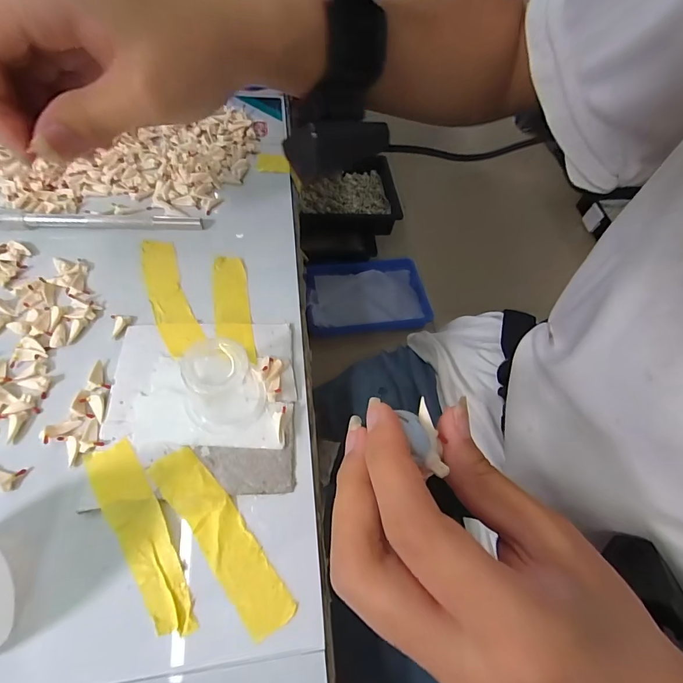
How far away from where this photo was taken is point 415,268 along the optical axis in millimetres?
1205

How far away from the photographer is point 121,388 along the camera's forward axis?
0.19m

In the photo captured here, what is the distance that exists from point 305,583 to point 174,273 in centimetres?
18.2

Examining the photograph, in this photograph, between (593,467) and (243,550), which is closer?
(243,550)

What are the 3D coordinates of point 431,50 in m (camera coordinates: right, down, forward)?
(0.055, -0.179, 0.234)

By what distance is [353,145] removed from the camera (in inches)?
9.56

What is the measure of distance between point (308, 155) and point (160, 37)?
0.10 metres

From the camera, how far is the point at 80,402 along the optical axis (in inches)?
7.25

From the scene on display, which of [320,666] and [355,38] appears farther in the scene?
[355,38]

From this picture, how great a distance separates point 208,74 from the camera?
0.548ft

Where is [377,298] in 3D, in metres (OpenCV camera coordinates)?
(0.111, -0.130, 1.159)

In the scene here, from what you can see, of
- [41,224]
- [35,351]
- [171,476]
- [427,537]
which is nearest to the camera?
[427,537]

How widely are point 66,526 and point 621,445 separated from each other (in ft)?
0.89

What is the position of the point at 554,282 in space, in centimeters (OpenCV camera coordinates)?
(79.8, -22.1, 142.4)

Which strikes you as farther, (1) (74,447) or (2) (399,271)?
(2) (399,271)

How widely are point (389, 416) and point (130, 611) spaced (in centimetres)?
12.8

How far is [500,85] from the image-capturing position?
272 millimetres

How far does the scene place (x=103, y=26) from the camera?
14.0 centimetres

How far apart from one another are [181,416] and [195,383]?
0.04 metres

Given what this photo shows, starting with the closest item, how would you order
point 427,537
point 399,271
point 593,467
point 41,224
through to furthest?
point 427,537 < point 593,467 < point 41,224 < point 399,271

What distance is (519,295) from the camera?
145.7 centimetres

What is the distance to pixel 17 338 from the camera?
201 millimetres

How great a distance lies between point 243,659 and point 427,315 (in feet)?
3.40
